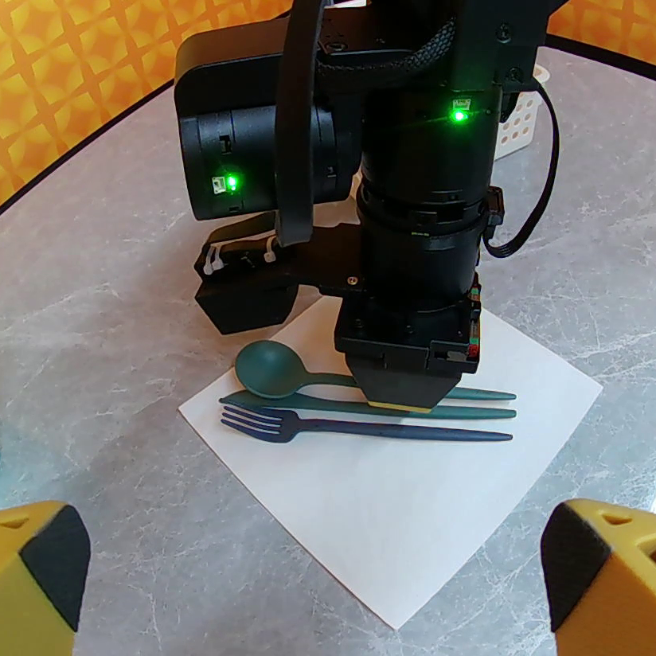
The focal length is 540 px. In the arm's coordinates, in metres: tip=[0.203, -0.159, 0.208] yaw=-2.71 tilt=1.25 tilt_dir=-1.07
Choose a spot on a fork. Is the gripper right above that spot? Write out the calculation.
Fork: pixel (259, 422)
Spot straight below the gripper: (351, 614)
Offset right in the image ≈ -0.049 m
Offset up in the image ≈ 0.125 m
Image right, in the arm's axes = (cos(yaw), sin(yaw)) = (cos(-2.71), sin(-2.71)) = (-0.908, -0.418)
Image up, in the arm's axes = (-sin(yaw), cos(yaw)) = (0.418, -0.908)
Move = offset right × image right + offset up × image up = -0.049 × (-0.908, -0.418) + 0.125 × (0.418, -0.908) = (0.097, -0.093) m
Target = tip + move = (0.203, -0.159) + (0.097, -0.093) = (0.300, -0.252) m
Distance to move = √(0.097² + (-0.093)²) = 0.134 m
Lined up (within 0.02 m)? 0.134 ≥ 0.02, so no
